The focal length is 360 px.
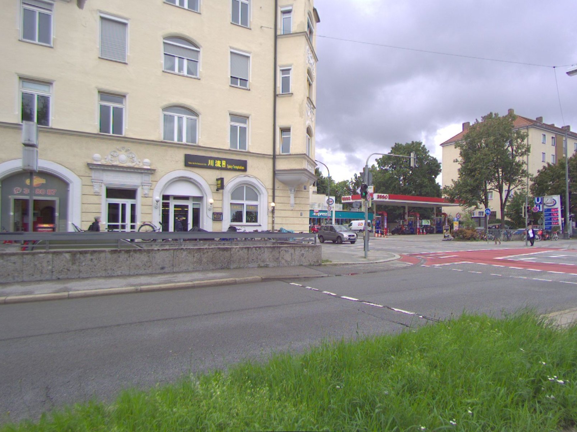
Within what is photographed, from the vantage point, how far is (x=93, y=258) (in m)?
9.42

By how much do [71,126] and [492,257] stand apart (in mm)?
19691

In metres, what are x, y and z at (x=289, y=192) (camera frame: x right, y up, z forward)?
(0.05, 1.37, 21.96)

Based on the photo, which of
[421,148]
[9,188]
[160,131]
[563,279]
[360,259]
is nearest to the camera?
[563,279]

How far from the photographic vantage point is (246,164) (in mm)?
20594

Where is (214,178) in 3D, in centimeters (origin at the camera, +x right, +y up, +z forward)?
(-409, 197, 1966)

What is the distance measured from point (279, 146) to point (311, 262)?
10.7 m

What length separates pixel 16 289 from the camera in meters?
7.77

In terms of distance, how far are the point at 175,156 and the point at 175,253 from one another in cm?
947

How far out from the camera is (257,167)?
20.9 metres

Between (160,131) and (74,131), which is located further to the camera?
(160,131)

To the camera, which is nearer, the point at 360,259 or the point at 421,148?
the point at 360,259

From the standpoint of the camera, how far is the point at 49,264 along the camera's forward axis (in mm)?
8944

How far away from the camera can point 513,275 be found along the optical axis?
10.3m

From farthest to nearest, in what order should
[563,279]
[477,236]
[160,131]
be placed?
[477,236]
[160,131]
[563,279]

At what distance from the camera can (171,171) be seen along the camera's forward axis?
18.5 meters

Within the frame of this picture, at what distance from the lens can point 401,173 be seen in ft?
239

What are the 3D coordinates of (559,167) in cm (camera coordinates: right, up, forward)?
(3465, 595, 4464)

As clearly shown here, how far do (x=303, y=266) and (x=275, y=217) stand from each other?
32.1ft

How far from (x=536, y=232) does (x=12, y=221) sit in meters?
40.3

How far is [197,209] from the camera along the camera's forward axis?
19.8 meters

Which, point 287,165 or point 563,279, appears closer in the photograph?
point 563,279

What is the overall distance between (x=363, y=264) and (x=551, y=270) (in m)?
6.09
